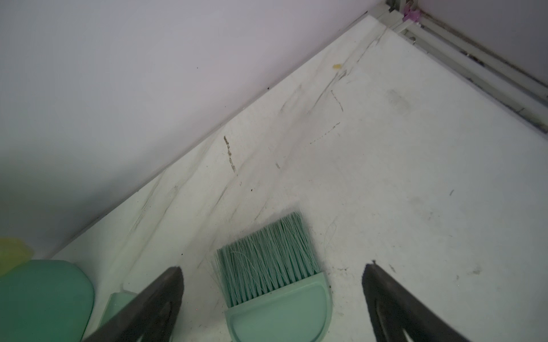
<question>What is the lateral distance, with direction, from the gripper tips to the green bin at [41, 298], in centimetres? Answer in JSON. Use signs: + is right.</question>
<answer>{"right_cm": -34.2}</answer>
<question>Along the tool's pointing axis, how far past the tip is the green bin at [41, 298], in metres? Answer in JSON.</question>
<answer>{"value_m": 0.116}</answer>
